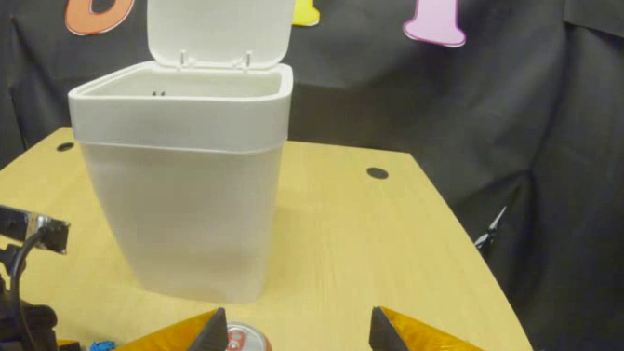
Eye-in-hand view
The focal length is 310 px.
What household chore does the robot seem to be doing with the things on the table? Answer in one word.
Cleaning
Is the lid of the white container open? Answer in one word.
Yes
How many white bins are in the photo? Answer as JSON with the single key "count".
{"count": 1}
Need the closer of the table near (x=355, y=250) and the pop can near (x=245, y=348) to the camera.
the pop can
